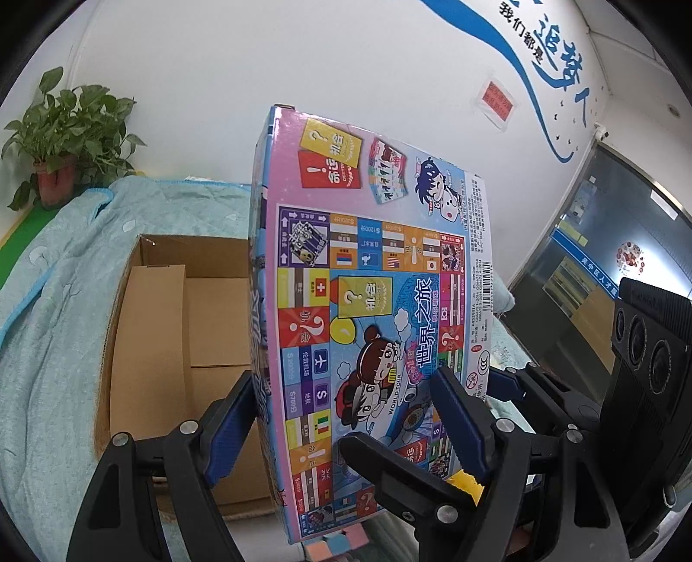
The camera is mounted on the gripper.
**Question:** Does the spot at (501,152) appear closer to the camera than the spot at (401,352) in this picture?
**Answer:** No.

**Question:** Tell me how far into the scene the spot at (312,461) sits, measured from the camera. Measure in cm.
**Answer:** 10.0 cm.

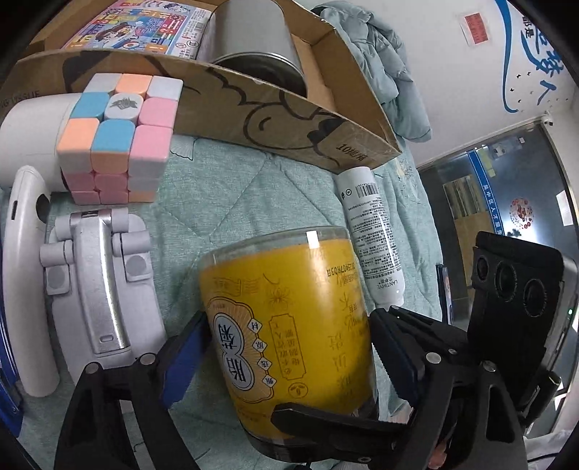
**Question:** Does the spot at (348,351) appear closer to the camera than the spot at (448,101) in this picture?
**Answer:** Yes.

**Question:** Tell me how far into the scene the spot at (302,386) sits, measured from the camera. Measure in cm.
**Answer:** 8.1 cm.

